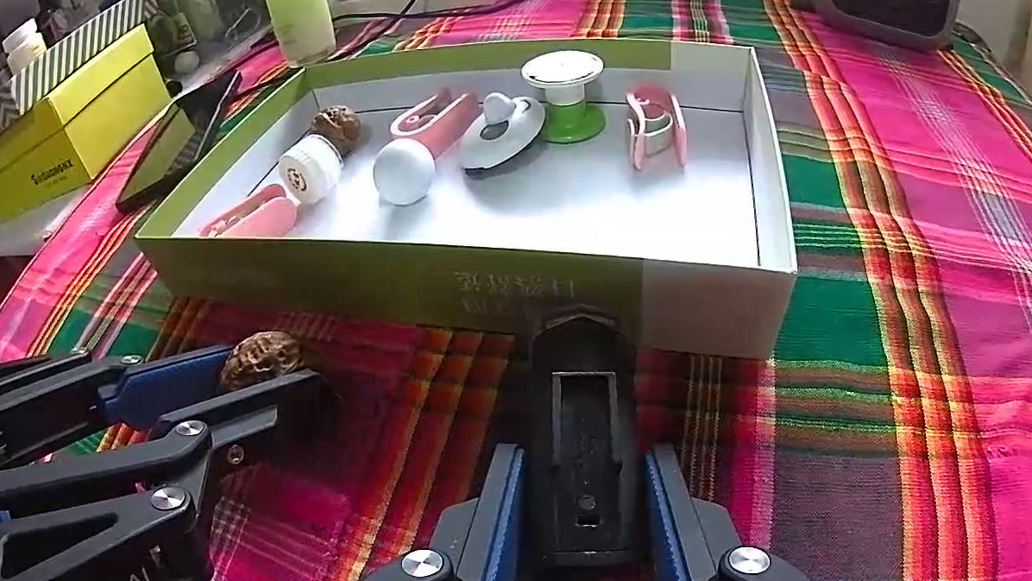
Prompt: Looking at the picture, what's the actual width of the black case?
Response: 0.9 inches.

